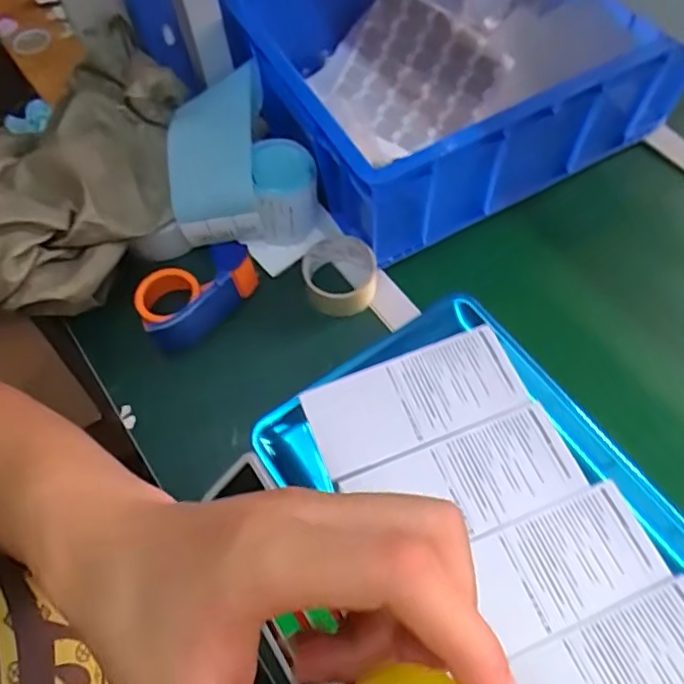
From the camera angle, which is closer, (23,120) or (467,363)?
(467,363)

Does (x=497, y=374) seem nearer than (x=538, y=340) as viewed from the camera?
Yes

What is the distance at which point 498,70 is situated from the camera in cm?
74.0

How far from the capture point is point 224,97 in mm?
718

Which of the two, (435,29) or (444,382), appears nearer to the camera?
(444,382)

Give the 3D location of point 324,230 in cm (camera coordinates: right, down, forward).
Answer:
(-2.2, -14.1, 72.7)

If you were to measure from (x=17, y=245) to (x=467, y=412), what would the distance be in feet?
1.55

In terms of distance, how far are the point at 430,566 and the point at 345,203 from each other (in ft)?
1.93

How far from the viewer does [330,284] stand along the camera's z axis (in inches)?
28.63

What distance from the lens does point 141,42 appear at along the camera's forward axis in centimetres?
83.3

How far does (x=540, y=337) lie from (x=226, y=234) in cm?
62.2

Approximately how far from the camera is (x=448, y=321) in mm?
528

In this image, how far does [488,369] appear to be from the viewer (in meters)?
0.45

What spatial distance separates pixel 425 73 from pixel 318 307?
351mm

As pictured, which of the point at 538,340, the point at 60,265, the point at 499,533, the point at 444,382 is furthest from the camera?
the point at 538,340

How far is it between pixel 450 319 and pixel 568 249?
17.91 inches

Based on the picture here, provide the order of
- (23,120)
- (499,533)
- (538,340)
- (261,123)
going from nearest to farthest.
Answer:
(499,533)
(261,123)
(23,120)
(538,340)

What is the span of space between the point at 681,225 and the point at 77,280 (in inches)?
33.51

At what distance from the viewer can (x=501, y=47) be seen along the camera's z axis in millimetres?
763

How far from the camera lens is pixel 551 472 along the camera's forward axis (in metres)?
0.41

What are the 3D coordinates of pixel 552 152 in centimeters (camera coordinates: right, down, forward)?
(25.3, -22.7, 69.2)

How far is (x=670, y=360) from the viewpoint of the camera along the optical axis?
103.2cm

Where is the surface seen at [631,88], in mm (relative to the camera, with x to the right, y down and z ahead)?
(335, -294, 668)
